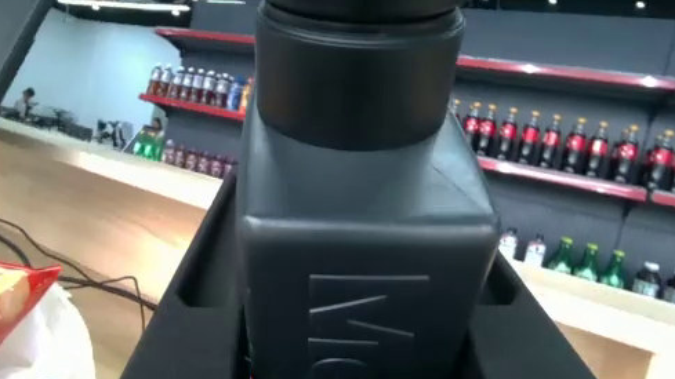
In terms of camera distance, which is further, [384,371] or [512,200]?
[512,200]

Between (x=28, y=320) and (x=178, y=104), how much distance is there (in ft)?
6.274

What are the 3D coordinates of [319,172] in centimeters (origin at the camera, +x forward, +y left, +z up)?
(6.5, 0.3, 0.2)

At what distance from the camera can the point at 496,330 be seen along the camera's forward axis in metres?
0.080

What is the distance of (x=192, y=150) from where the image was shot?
2117 millimetres

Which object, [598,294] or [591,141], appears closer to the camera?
[598,294]

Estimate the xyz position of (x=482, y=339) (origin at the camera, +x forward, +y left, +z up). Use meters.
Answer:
(0.078, -0.024, -0.025)

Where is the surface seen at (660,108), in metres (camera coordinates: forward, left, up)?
(1.792, -1.202, 0.305)

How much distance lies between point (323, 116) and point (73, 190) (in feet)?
2.289

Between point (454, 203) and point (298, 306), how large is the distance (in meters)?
0.027

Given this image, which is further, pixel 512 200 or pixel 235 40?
pixel 235 40

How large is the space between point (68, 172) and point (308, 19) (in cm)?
70.9

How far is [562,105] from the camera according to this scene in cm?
189.7

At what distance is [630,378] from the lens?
1.044ft

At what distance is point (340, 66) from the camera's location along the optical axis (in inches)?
2.44

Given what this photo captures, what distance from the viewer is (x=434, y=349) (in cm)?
7.5

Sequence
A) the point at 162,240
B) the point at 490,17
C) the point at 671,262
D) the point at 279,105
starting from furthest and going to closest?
1. the point at 490,17
2. the point at 671,262
3. the point at 162,240
4. the point at 279,105

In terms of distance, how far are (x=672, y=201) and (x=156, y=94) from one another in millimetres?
2123

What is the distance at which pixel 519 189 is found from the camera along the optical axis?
1.907 m

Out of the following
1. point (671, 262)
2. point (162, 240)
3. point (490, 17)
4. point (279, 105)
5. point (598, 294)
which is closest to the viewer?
point (279, 105)

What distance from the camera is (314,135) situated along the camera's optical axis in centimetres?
6.9

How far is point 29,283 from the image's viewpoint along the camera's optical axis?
12.23 inches

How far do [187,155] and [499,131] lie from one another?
1.403 metres
